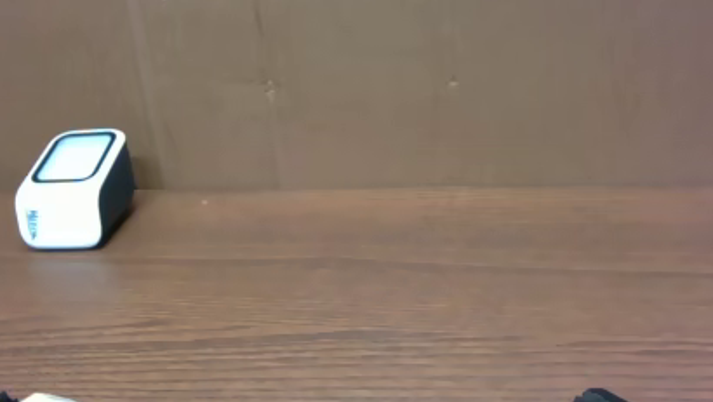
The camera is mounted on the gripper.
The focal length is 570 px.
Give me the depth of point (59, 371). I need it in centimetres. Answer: It's about 37.6 centimetres away.
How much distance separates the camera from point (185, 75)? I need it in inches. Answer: Point (185, 75) sits about 24.3 inches away.
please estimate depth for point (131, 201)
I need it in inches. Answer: About 24.3 inches.
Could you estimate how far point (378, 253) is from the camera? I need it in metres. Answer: That's 0.510 metres.
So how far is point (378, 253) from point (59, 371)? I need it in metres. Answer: Just about 0.274 metres.
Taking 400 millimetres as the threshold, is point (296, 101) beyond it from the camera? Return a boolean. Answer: True
